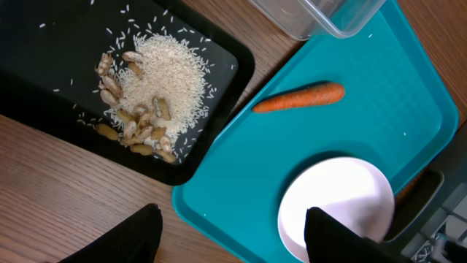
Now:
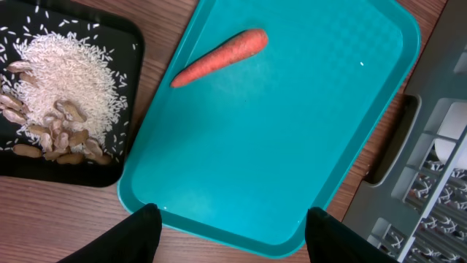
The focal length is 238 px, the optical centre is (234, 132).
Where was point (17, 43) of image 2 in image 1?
[137, 36]
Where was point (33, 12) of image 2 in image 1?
[161, 14]
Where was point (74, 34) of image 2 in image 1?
[187, 42]
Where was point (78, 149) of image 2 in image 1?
[150, 142]
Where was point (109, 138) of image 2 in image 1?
[180, 139]
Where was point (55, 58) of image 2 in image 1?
[164, 58]
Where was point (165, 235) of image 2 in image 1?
[193, 240]
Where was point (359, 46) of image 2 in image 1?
[407, 118]
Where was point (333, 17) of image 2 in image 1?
[395, 90]
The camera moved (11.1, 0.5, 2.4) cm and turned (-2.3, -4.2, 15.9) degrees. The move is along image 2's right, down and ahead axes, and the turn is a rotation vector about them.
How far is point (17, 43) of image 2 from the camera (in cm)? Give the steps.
Same point in image 1: (137, 36)
Lens distortion: small
Without the rotation = (137, 36) rotated by (2.3, 4.2, -15.9) degrees = (132, 56)
Shift in x = 132 - 17 = 115 px
Pixels from centre = 132 - 234 = -102 px
Depth = (focal length · move right - pixels from centre · move ahead) / shift = (238 · 11.1 - (-102) · 2.4) / 115 = (2641.8 - (-244.8)) / 115 = 2886.6 / 115 = 25.1 cm
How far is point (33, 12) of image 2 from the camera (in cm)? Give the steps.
Same point in image 1: (161, 14)
Lens distortion: small
Without the rotation = (161, 14) rotated by (2.3, 4.2, -15.9) degrees = (148, 27)
Shift in x = 148 - 33 = 115 px
Pixels from centre = 148 - 234 = -86 px
Depth = (focal length · move right - pixels from centre · move ahead) / shift = (238 · 11.1 - (-86) · 2.4) / 115 = (2641.8 - (-206.4)) / 115 = 2848.2 / 115 = 24.8 cm
